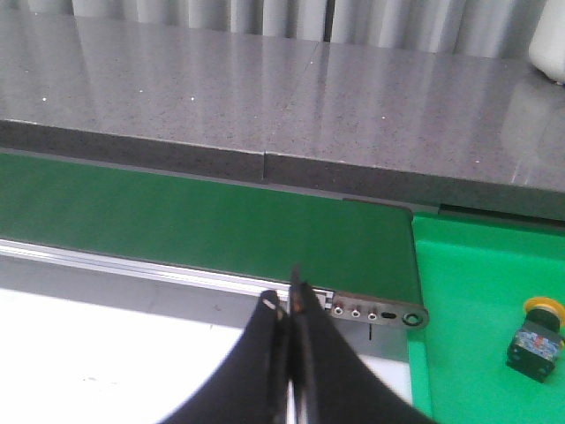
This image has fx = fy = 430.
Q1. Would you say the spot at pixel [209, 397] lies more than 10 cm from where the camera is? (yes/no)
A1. no

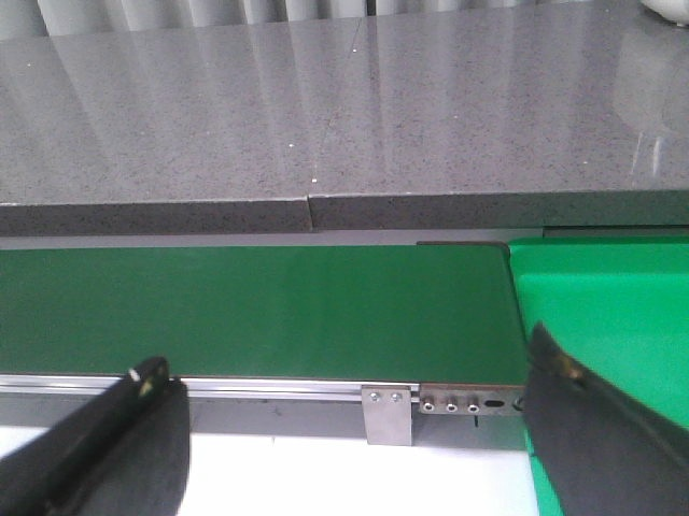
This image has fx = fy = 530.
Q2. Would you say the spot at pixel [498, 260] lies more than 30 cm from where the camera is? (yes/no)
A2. yes

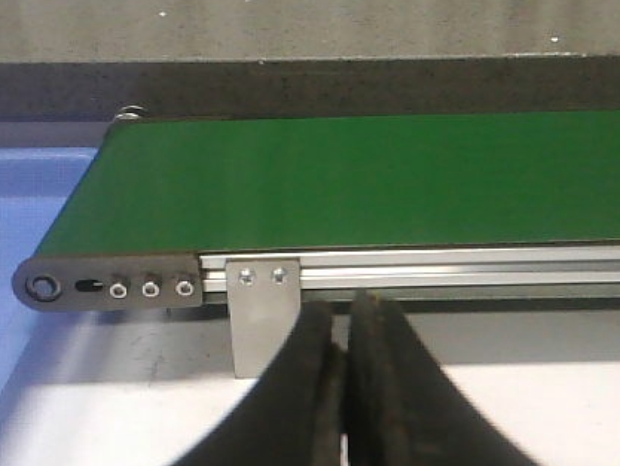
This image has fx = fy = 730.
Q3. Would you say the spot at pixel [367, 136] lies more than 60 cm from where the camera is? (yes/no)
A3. no

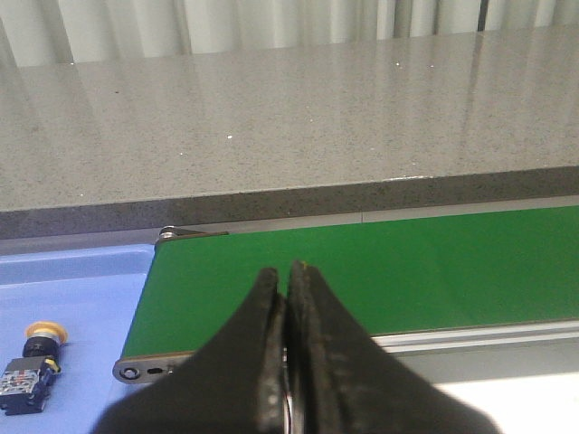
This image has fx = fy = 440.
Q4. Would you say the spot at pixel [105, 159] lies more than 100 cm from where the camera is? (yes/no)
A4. no

